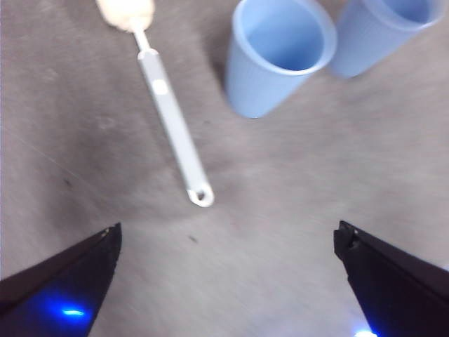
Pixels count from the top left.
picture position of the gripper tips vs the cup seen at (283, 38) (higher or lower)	lower
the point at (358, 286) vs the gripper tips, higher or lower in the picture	lower
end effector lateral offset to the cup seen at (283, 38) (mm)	right: 52
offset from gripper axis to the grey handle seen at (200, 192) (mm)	left: 29 / down: 58
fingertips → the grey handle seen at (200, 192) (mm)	179
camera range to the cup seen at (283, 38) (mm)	310
